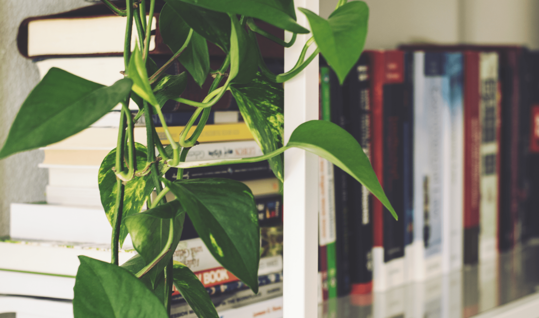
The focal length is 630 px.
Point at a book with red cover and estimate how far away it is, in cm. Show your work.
Position in the image: (388, 166)
Edges: (386, 51), (388, 287)
Size in pixels = √((388 − 386)² + (287 − 51)²) = 236 px
Real size ≈ 21.0 cm
Distance from the camera = focal length × real size ÷ size in pixels = 630 × 21.0 ÷ 236 = 56.1 cm
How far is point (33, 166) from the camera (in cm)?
51.8
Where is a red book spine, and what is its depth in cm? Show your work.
Position in the image: (471, 156)
Edges: (471, 51), (471, 262)
Size in pixels = 262 − 51 = 211 px
Real size ≈ 21.0 cm
Distance from the camera = focal length × real size ÷ size in pixels = 630 × 21.0 ÷ 211 = 62.7 cm
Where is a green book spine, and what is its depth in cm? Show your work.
Position in the image: (331, 200)
Edges: (323, 66), (333, 297)
Size in pixels = √((333 − 323)² + (297 − 66)²) = 231 px
Real size ≈ 19.5 cm
Distance from the camera = focal length × real size ÷ size in pixels = 630 × 19.5 ÷ 231 = 53.2 cm
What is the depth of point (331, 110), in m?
0.533
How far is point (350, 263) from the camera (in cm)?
54.9
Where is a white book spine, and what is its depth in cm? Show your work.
Position in the image: (419, 164)
Edges: (419, 51), (419, 279)
Size in pixels = 279 − 51 = 228 px
Real size ≈ 21.1 cm
Distance from the camera = focal length × real size ÷ size in pixels = 630 × 21.1 ÷ 228 = 58.3 cm
